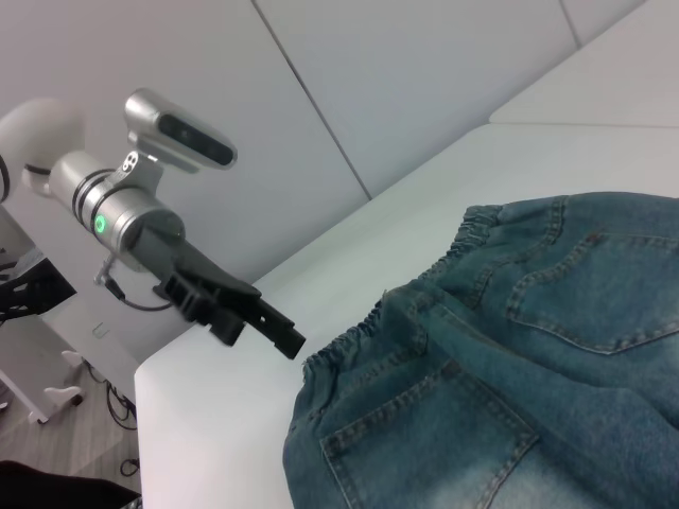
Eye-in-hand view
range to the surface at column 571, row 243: 0.48 m
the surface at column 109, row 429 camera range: 2.17 m
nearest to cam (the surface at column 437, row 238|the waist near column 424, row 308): the waist near column 424, row 308
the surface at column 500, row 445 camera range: 0.37 m
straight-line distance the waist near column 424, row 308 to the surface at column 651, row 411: 0.21 m
